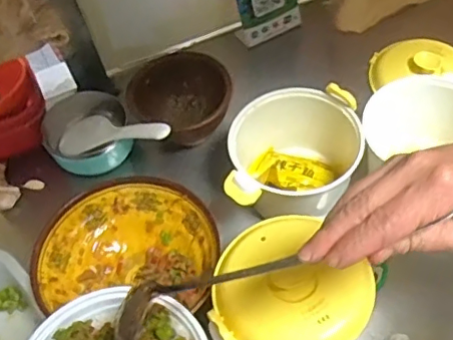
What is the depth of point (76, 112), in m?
0.82
